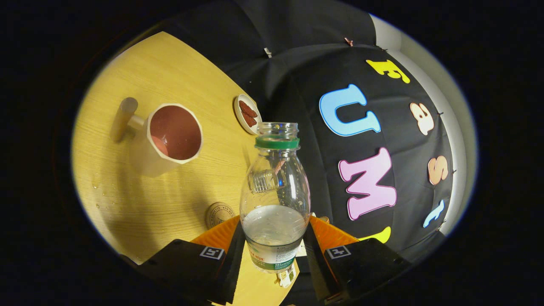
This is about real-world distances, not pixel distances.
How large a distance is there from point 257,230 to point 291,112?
691 mm

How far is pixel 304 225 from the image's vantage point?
0.340ft

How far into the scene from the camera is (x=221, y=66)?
2.374 feet

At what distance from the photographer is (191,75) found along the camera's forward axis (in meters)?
0.352

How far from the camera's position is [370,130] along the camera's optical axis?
0.550 meters

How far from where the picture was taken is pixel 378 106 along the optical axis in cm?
54.1

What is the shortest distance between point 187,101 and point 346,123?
66.0cm

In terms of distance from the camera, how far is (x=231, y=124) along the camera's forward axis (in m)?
0.518

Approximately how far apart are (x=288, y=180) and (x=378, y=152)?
0.651 m

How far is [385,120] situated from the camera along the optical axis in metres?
0.527

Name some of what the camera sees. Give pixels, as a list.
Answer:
- round wooden coaster (219, 213)
- stubby handle (123, 118)
- green ring (277, 143)
- small white dish (245, 114)
- table (140, 199)
- pale faceted cup (168, 142)

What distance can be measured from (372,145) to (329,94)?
0.374 metres

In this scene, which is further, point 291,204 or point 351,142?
point 351,142

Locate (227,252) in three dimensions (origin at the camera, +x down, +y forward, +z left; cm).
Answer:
(7.4, 7.1, 3.3)

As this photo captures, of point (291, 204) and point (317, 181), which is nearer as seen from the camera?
point (291, 204)

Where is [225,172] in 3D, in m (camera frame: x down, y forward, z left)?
(0.045, 0.376, 0.142)

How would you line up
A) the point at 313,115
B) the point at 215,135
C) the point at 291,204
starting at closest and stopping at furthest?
the point at 291,204
the point at 215,135
the point at 313,115

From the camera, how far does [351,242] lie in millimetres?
75
